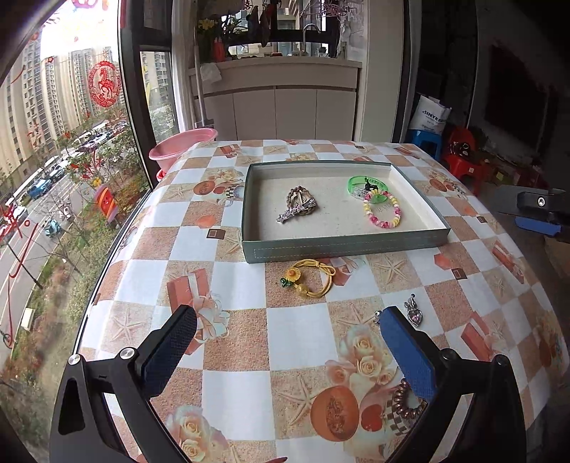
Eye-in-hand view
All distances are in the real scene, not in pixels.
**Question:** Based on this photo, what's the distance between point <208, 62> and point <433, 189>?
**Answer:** 1.532 m

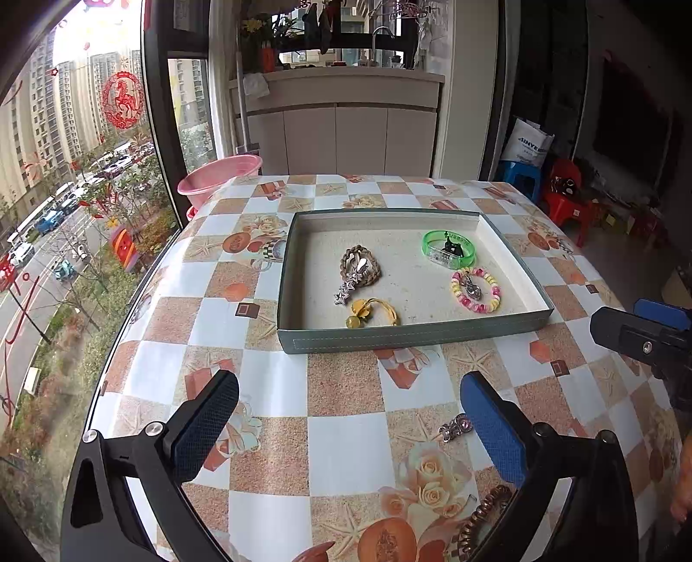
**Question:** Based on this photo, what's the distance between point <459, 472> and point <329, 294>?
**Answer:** 0.218 m

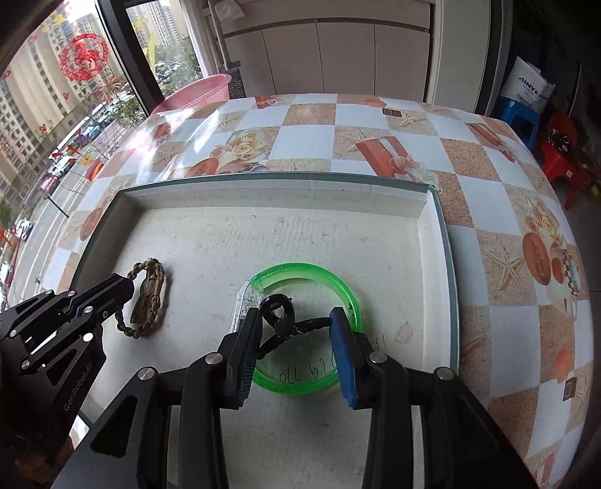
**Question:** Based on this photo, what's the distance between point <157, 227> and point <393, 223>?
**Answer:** 0.207 m

